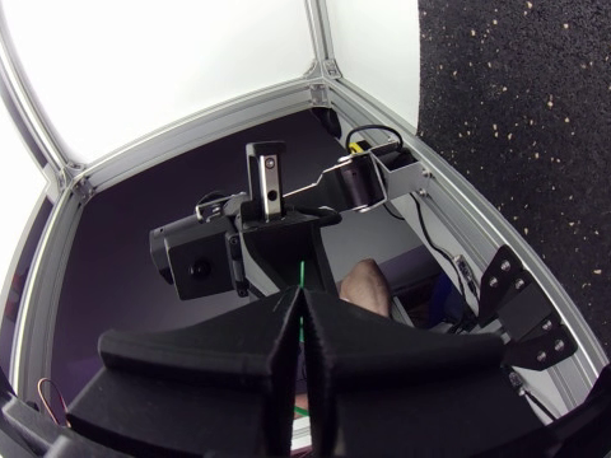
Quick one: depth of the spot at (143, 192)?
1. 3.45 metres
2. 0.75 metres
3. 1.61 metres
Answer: 3.
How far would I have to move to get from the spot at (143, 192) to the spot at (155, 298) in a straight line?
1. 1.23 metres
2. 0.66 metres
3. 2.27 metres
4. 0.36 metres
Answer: 2.
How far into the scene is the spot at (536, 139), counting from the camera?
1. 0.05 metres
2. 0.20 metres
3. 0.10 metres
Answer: 2.
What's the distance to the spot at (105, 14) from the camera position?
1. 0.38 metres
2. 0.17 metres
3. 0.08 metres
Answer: 1.
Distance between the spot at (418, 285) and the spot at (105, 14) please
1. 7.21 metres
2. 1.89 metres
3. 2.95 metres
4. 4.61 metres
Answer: 2.
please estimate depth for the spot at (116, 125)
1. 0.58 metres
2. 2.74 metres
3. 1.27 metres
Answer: 1.
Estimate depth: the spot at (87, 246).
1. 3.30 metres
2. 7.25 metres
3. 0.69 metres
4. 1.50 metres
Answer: 4.
